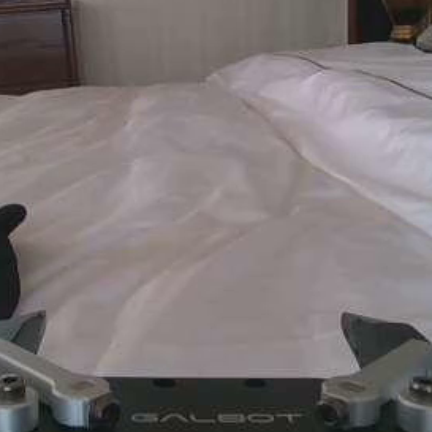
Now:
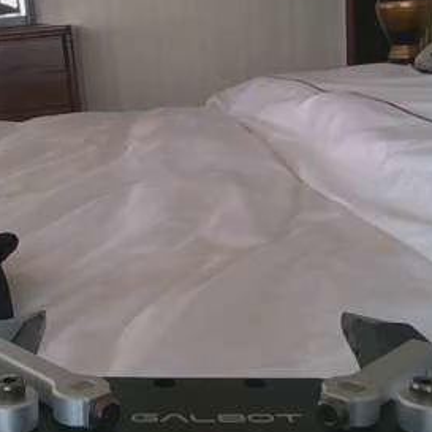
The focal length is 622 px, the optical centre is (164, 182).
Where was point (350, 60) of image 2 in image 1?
[351, 39]
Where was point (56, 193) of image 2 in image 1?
[57, 167]
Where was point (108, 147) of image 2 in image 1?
[109, 122]
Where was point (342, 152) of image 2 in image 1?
[345, 130]
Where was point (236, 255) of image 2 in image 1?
[239, 230]
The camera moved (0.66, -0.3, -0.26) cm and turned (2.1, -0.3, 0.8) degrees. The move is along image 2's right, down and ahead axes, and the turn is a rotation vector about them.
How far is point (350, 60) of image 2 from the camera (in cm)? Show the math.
Match in image 1: (351, 39)
Lens distortion: small
Corrected for the turn = (351, 39) rotated by (-2.1, 0.3, -0.8) degrees = (351, 60)
Disparity in x = 351 - 350 = 1 px, too small to triangulate
Depth ≈ 359.0 cm
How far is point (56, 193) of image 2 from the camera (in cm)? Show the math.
Match in image 1: (57, 167)
Lens distortion: small
Corrected for the turn = (57, 167) rotated by (-2.1, 0.3, -0.8) degrees = (60, 191)
Disparity in x = 60 - 56 = 4 px, too small to triangulate
Depth ≈ 81.2 cm
